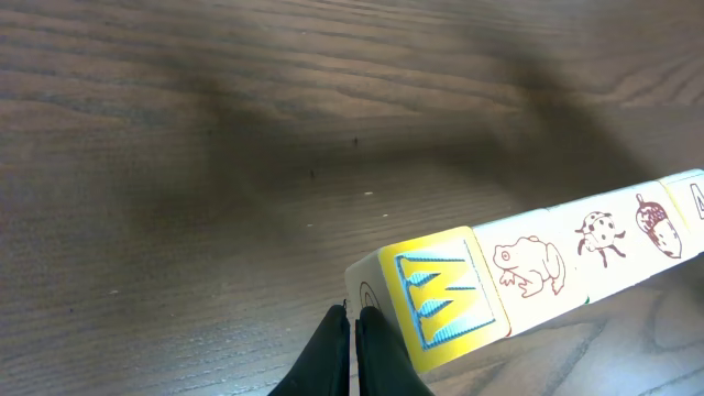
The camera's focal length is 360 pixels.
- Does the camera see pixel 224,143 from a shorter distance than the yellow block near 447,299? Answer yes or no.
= No
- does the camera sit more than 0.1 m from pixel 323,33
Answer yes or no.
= Yes
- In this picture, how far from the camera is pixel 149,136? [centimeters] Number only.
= 18.8
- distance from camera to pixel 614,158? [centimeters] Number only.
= 34.0
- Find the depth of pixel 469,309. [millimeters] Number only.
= 88
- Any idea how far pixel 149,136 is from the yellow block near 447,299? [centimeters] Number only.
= 17.5
